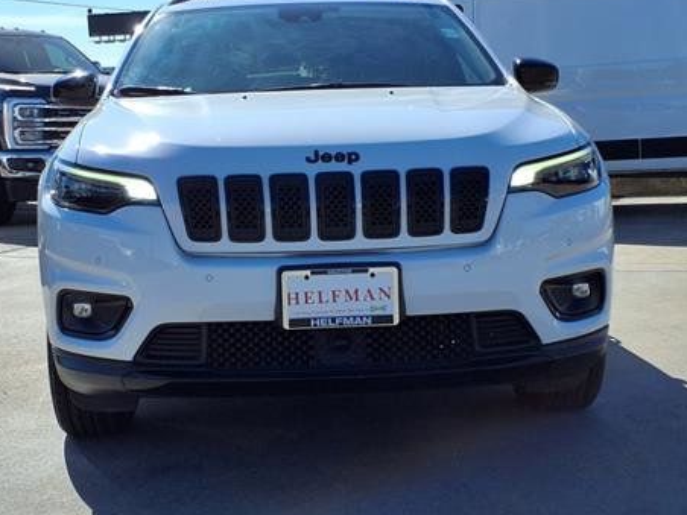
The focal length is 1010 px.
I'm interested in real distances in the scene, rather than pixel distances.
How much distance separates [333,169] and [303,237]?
245 millimetres

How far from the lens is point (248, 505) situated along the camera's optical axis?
343 cm

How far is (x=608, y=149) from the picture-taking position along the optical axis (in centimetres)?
1013

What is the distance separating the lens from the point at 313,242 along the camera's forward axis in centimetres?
326

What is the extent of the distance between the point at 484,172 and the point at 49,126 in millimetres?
8112

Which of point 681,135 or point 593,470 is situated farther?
point 681,135

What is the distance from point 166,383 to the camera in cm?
331

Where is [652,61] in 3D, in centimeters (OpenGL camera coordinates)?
(303, 192, -993)

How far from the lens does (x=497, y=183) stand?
3.35 metres

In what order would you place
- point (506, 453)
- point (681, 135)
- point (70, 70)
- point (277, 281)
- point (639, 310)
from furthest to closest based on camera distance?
point (70, 70) > point (681, 135) > point (639, 310) > point (506, 453) > point (277, 281)

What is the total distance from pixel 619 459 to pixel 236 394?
146cm

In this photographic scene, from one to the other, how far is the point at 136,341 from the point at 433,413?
1483 millimetres

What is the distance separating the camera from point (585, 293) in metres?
3.50

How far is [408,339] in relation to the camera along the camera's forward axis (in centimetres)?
337

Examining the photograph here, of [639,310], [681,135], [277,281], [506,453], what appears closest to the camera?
[277,281]

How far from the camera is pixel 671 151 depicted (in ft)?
32.6

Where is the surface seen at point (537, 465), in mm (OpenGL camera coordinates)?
(699, -751, -3693)

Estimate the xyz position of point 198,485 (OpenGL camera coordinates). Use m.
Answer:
(-0.52, -0.81, -3.60)

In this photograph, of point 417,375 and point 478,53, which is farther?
point 478,53

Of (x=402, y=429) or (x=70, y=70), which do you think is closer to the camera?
(x=402, y=429)

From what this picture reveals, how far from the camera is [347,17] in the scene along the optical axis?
480cm

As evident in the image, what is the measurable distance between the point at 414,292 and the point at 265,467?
98 cm

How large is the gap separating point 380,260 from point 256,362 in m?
0.53
